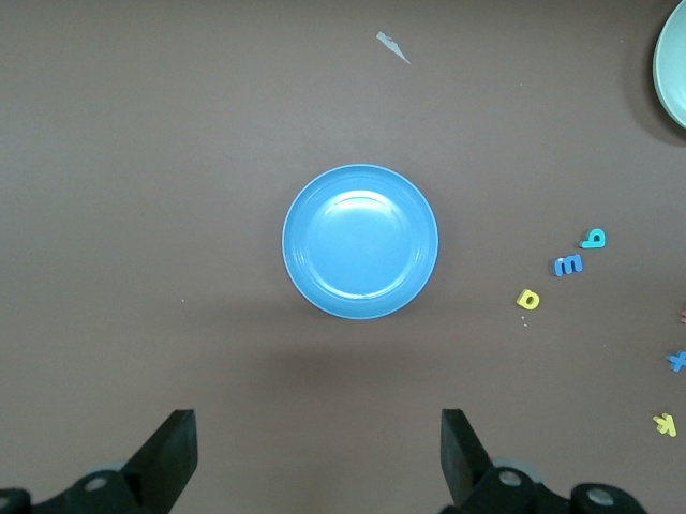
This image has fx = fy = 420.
How far back from the lens is the surface at 403,448 (inches)?
around 23.0 inches

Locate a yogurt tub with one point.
not in frame

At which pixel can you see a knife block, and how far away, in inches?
knife block not visible

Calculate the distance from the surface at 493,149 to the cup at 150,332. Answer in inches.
cup not visible

Does the surface at 21,159 fall at a range of less than 10 inches from the camera? (Y/N)
N

